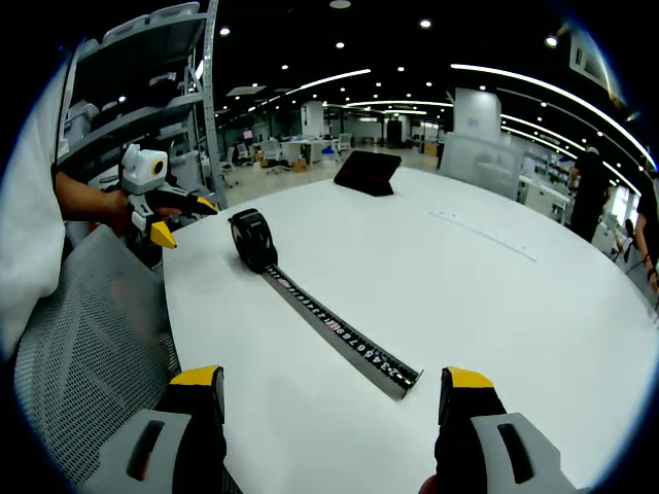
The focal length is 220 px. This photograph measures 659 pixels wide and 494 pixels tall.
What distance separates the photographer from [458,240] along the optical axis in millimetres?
383

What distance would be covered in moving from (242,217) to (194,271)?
0.137m

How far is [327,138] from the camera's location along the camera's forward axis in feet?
16.599

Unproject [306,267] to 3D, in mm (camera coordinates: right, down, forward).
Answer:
(-39, 9, 320)

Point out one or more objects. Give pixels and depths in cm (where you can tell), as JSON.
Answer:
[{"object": "grey mesh chair", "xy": [89, 340]}, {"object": "case", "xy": [249, 235], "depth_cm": 29.1}]

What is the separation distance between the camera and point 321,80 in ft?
13.263

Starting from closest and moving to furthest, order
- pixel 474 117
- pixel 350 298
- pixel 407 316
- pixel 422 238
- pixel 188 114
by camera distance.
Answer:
pixel 407 316 → pixel 350 298 → pixel 422 238 → pixel 188 114 → pixel 474 117

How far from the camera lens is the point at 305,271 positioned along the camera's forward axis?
1.021ft

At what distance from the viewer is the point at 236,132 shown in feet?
15.444

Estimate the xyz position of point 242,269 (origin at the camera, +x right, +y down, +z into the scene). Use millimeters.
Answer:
(-141, 13, 320)

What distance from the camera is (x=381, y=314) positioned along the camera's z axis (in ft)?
0.795

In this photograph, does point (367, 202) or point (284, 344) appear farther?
point (367, 202)

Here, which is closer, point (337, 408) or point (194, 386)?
point (194, 386)

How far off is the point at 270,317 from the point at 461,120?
20.163 feet

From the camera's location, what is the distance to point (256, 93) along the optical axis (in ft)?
13.258

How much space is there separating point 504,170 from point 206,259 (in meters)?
1.310

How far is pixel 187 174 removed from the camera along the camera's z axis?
0.931 metres

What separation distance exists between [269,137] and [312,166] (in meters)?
1.981
